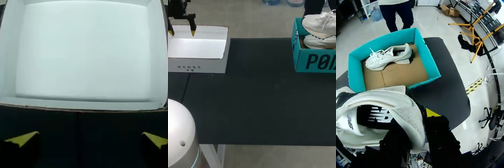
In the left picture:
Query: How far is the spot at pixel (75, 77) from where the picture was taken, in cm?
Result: 35.1 cm
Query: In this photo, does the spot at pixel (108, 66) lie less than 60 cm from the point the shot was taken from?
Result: yes
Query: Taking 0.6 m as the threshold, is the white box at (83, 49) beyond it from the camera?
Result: no
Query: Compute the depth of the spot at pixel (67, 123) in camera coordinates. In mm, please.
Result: 355 mm
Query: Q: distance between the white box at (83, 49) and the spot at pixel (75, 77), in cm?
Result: 7.2 cm
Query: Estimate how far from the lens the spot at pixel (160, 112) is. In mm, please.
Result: 342 mm
